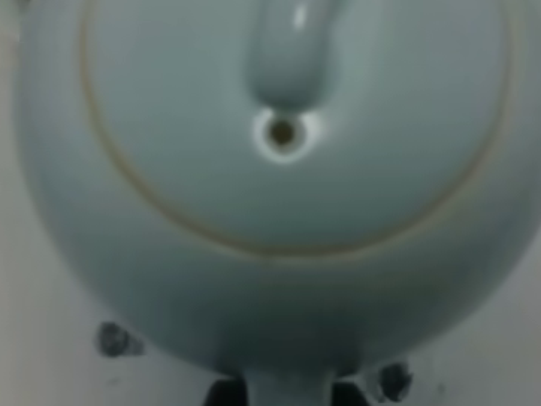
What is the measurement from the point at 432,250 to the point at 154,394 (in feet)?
0.260

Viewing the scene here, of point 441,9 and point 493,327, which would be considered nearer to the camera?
point 441,9

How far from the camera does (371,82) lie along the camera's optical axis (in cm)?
16.8

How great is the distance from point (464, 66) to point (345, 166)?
32 millimetres

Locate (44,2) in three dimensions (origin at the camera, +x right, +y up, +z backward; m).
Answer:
(-0.044, 0.039, -0.177)

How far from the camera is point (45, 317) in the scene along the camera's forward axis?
221 mm

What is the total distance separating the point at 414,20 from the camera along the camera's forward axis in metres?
0.173

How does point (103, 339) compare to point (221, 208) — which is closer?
point (221, 208)

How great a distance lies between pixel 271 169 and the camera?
163mm

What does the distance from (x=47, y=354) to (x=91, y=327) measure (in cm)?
1.3

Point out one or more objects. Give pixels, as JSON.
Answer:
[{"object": "teapot", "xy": [289, 84]}]

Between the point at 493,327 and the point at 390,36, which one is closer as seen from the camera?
the point at 390,36

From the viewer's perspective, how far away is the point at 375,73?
6.63 inches

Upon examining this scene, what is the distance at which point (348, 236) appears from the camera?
0.539ft

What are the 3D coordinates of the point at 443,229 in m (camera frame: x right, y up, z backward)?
(0.033, -0.005, -0.171)

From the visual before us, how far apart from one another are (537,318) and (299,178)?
2.85 inches

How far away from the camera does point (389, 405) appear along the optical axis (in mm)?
203

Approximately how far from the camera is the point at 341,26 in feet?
0.557
